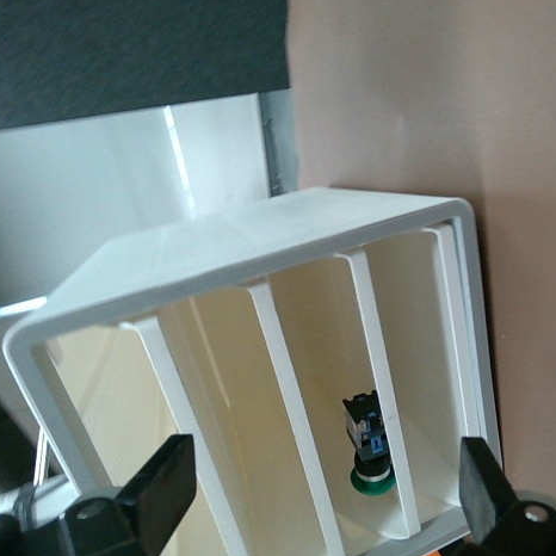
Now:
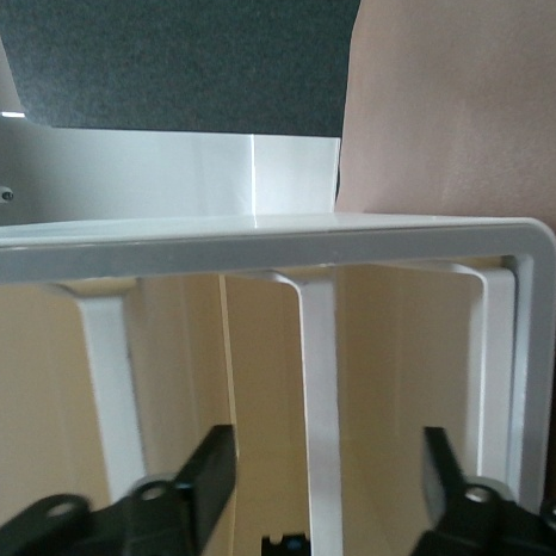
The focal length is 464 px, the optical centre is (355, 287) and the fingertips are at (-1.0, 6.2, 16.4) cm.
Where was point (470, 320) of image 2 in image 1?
[432, 254]
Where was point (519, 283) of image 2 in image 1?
[456, 231]
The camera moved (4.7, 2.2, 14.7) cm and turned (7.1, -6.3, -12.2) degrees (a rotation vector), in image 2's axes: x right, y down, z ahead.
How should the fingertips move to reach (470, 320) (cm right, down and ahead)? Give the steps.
Match in image 1: (432, 254)
Lens distortion: small
Corrected for the turn = (432, 254) rotated by (-7.1, 6.3, 12.2) degrees = (485, 334)
Disparity in x = 485 − 470 = 15 px
Pixels from centre = 485 − 355 = 130 px
Depth = (focal length × move right − pixels from centre × move ahead) / disparity = (464 × 4.7 − 130 × 14.7) / 15 = (2180.8 − 1911) / 15 = 269.8 / 15 = 18.0 cm
Right of the camera = (x − centre x) × depth / focal length = (470 − 355) × 18.0 / 464 = 4.5 cm
Down from the camera = (y − centre y) × depth / focal length = (320 − 287) × 18.0 / 464 = 1.3 cm
From the fingertips = (right, down, depth) − fingertips = (4.5, 1.3, 18.0) − (-1.0, 6.2, 16.4) = (5.5, -4.9, 1.6) cm
Would closing now pinch that exact spot? no
